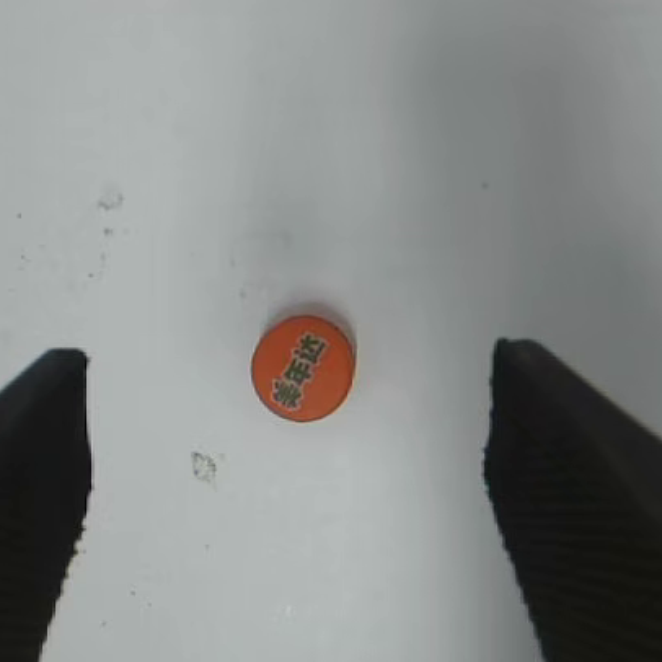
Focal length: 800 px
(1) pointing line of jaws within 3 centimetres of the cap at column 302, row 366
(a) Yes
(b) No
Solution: b
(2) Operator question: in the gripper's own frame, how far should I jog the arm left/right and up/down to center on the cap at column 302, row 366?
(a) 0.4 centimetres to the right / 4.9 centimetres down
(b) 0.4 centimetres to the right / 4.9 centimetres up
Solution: a
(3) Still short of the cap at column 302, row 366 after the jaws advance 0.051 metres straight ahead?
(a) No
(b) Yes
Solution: b
